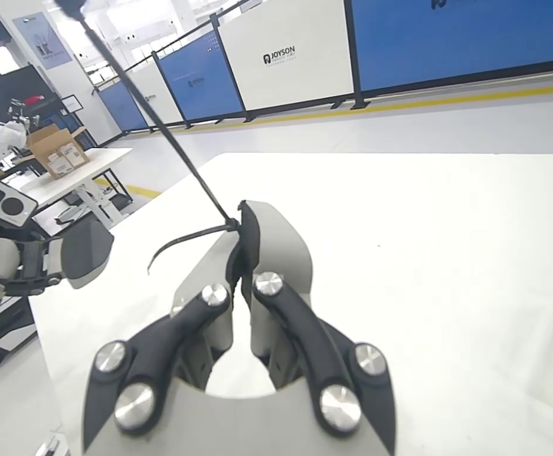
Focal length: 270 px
Input: How far back from the lens is the spot at (343, 63), in cm?
Output: About 235.0 cm from the camera.
Input: Let me know the depth of the spot at (12, 420). (in cm)
Output: Close to 116.2 cm.
Input: Along the viewing direction, how far away is the spot at (170, 284), in cm?
Output: Somewhere near 39.6 cm.
Input: How far is the spot at (522, 272) from me, looking through this camera, in cm?
Output: Close to 25.8 cm.
